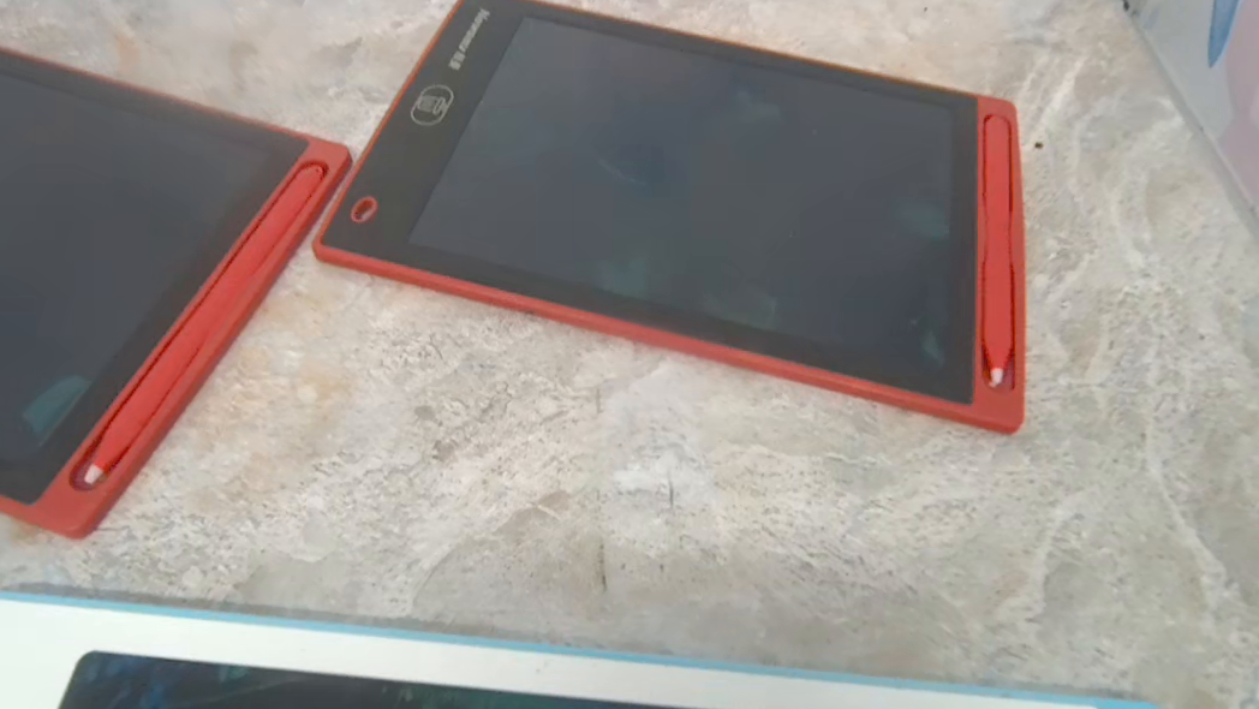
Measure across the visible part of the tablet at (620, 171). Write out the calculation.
True size ≈ 23.3 cm
Opposite edges: (387, 115), (1022, 270)
Size in the image = √((1022 - 387)² + (270 - 115)²) = 654 px
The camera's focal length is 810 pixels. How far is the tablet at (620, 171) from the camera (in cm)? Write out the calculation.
Depth = focal length × true size / size in the image = 810 × 23.3 / 654 = 28.9 cm
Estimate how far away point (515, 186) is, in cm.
28.4
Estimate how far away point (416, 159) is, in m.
0.288
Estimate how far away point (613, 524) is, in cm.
22.5
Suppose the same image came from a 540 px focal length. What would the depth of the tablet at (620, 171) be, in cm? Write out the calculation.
Depth = focal length × true size / size in the image = 540 × 23.3 / 654 = 19.2 cm
